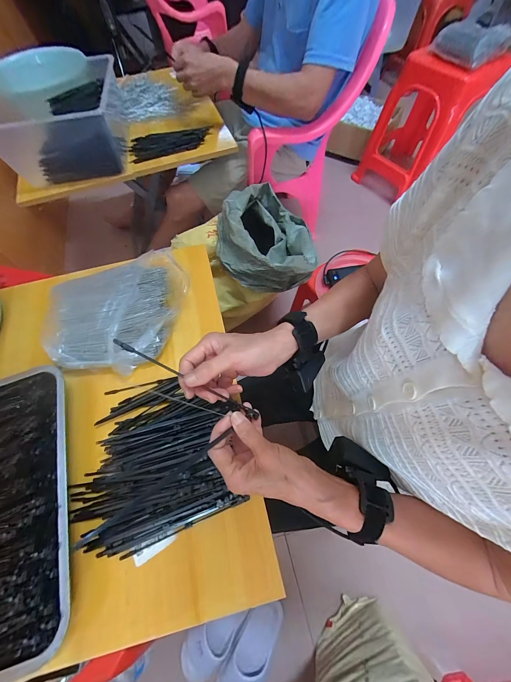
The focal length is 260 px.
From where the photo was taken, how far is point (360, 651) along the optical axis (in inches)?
21.09

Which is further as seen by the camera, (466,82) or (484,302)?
(466,82)

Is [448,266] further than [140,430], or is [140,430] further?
[140,430]

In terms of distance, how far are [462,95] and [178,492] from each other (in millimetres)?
1549

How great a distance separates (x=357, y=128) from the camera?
1429 mm

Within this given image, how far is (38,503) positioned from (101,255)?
1115 millimetres

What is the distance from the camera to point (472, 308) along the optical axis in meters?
0.166

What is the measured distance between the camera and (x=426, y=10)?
1.532 m

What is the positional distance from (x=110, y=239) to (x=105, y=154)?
0.622m

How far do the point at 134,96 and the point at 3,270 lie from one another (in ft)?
1.949

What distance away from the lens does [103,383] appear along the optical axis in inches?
16.98

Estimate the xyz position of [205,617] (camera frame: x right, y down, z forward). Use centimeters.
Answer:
(-5.9, 32.5, 30.4)

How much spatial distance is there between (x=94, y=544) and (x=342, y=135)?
75.02 inches

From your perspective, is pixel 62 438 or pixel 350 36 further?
pixel 350 36

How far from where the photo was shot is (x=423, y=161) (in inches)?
43.40

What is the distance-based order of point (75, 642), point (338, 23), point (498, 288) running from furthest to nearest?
point (338, 23) → point (75, 642) → point (498, 288)

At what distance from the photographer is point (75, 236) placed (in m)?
1.065

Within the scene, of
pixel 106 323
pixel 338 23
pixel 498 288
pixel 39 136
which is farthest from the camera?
pixel 338 23

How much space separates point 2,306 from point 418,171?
4.978 ft

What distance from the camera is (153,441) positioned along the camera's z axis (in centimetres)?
36.0

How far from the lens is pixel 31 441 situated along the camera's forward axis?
33.9cm

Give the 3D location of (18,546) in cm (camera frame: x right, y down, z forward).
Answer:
(-27.2, 23.6, 29.6)

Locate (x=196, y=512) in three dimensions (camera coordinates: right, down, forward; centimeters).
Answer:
(-7.8, 22.5, 33.9)
